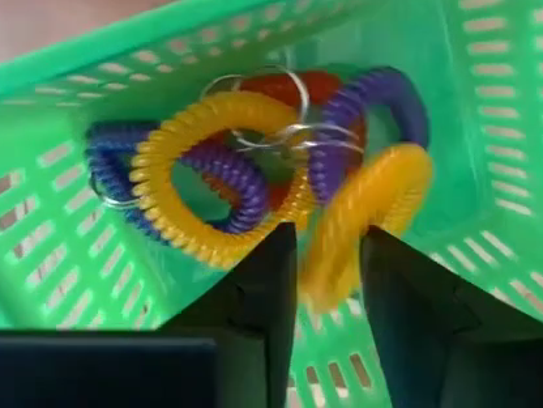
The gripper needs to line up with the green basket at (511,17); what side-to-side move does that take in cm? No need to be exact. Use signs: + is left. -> -5
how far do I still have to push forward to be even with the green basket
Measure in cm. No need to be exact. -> 3
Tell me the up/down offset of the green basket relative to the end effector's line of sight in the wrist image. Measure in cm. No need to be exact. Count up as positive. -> 6
